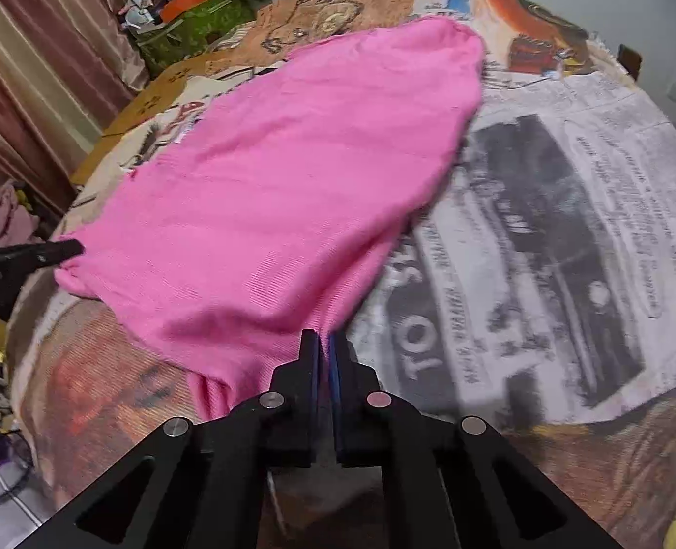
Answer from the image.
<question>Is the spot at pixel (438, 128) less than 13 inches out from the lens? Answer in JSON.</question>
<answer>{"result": true}</answer>
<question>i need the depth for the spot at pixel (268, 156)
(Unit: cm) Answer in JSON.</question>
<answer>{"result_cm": 17.1}</answer>
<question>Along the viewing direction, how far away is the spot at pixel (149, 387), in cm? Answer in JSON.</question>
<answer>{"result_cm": 9.8}</answer>
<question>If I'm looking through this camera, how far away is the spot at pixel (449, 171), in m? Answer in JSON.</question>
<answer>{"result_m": 0.165}</answer>
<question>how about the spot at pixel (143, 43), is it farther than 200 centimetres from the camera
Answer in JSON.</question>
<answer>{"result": false}</answer>
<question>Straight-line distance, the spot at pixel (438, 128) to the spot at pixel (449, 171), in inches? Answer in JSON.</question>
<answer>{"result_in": 1.0}</answer>
